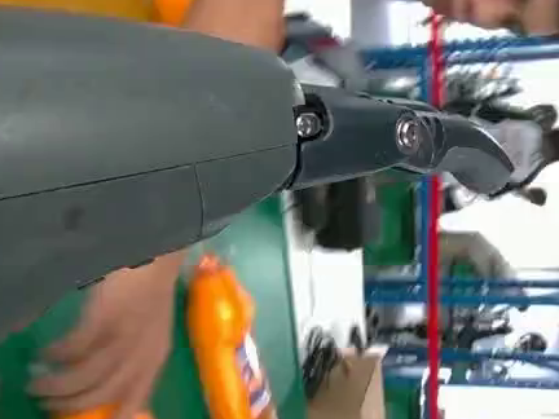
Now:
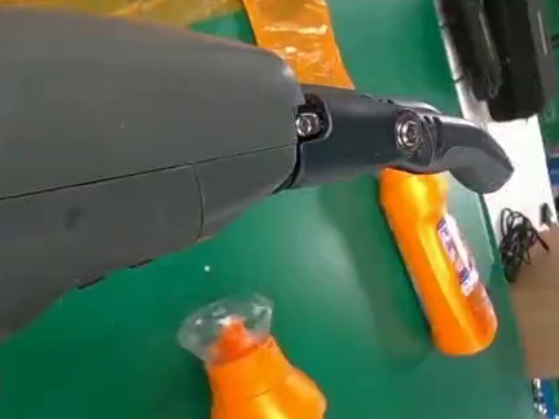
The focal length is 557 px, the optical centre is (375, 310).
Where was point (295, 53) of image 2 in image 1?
hidden
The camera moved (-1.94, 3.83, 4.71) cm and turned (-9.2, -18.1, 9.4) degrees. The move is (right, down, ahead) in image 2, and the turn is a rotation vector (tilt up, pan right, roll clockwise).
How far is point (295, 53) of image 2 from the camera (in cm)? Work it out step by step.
Match in image 1: hidden, so can't triangulate
Estimated depth ≈ 47.0 cm
